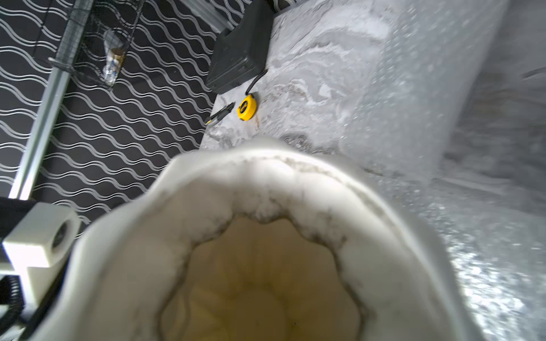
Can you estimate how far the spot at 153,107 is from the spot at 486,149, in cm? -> I'd say 78.0 centimeters.
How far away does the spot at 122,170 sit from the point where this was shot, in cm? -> The camera is 63.0 centimeters from the spot at 122,170.
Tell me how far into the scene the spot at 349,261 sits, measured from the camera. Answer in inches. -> About 2.8 inches.
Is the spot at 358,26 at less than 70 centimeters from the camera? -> Yes
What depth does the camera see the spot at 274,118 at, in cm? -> 44.5 centimeters from the camera.
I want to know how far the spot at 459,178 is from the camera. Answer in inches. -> Approximately 8.1 inches.
